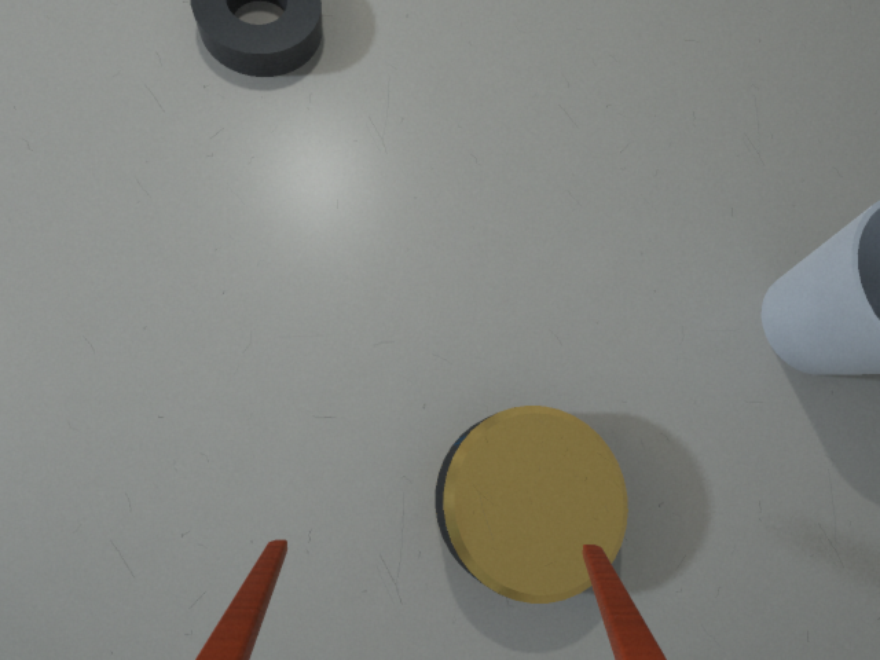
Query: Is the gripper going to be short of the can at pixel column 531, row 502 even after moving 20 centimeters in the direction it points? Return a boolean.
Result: false
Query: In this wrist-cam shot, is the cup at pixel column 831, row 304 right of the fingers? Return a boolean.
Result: true
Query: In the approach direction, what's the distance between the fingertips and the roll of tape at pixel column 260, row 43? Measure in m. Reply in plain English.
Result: To be level with the roll of tape at pixel column 260, row 43, the gripper must still advance 0.219 meters.
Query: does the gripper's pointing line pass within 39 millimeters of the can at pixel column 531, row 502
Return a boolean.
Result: false
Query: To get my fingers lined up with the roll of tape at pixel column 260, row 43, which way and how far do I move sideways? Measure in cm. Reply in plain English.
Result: With respect to the gripper tips, the lateral displacement of the roll of tape at pixel column 260, row 43 is 9.4 centimeters to the left.
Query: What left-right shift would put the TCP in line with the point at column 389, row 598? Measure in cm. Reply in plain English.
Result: To be in line with the point at column 389, row 598, the fingertips should slide 2.2 centimeters to the left.
